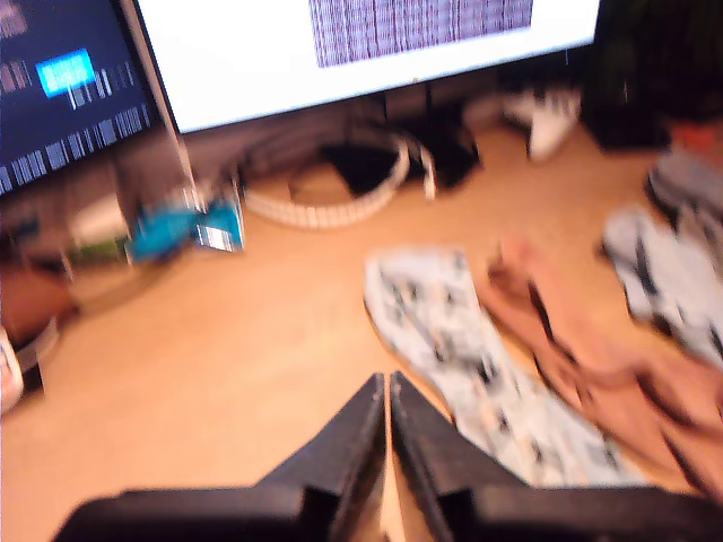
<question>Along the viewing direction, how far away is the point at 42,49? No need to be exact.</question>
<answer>16 inches</answer>
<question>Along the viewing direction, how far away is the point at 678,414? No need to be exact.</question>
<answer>15 inches</answer>
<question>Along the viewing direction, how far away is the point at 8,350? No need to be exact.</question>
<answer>17 inches</answer>
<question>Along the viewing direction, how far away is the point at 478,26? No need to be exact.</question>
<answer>23 inches</answer>
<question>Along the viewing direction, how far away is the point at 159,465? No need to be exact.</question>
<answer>15 inches</answer>
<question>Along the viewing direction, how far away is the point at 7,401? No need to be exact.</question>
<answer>16 inches</answer>
